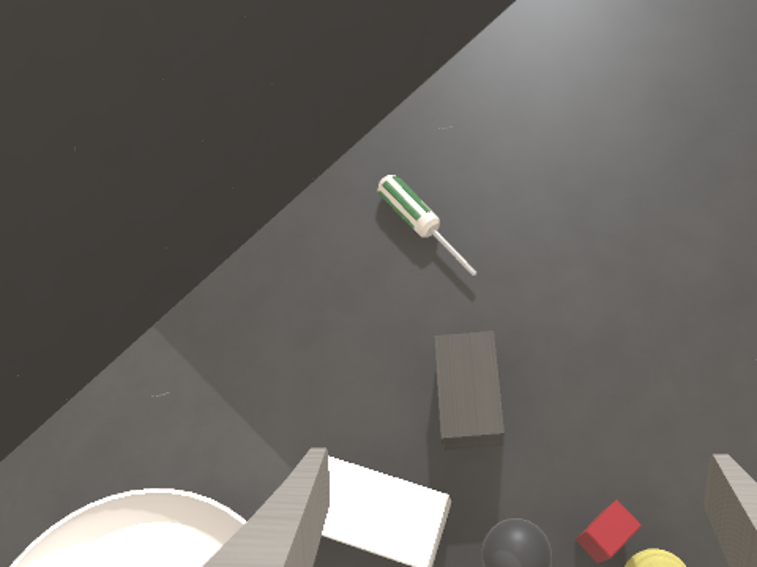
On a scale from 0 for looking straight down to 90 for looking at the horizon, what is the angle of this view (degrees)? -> 25
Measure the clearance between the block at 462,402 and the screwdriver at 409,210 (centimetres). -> 5.0
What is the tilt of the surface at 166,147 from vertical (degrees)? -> 0
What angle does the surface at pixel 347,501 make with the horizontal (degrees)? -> 0
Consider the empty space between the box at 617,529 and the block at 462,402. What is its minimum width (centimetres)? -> 6.9
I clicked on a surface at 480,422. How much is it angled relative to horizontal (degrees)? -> 0
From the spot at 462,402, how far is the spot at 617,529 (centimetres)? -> 11.1
